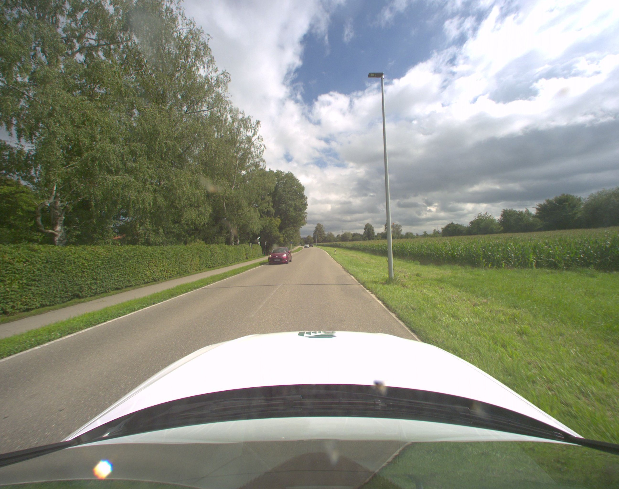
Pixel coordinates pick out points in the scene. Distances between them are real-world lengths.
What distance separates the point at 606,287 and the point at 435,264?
869 cm

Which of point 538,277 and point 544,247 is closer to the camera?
point 538,277

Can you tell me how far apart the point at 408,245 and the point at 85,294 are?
23.6 metres

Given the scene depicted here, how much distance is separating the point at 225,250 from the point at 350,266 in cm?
1652

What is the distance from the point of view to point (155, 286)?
13645 mm

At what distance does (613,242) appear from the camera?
1262 centimetres

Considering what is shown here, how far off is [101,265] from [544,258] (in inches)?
901

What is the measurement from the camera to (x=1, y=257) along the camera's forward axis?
25.3 ft

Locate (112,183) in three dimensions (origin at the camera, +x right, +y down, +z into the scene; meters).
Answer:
(-9.13, -2.68, 10.50)

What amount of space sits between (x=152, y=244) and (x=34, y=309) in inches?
361

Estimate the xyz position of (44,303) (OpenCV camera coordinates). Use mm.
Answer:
(-10229, 2262, 8799)

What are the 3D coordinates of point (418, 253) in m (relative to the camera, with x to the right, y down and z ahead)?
(9.48, 0.94, 21.10)

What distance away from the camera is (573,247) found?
12.9 meters

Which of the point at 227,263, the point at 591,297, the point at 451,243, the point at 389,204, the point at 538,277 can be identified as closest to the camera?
the point at 591,297

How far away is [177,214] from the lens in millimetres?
20119

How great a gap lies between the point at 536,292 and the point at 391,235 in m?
4.38

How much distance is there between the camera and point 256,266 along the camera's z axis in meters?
18.4

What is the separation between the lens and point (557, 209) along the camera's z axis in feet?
196

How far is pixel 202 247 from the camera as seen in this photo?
73.9ft

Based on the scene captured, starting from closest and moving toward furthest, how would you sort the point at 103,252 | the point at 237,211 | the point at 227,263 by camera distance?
1. the point at 103,252
2. the point at 227,263
3. the point at 237,211

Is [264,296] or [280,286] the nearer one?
[264,296]

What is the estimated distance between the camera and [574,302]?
18.1 ft

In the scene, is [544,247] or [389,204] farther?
[544,247]
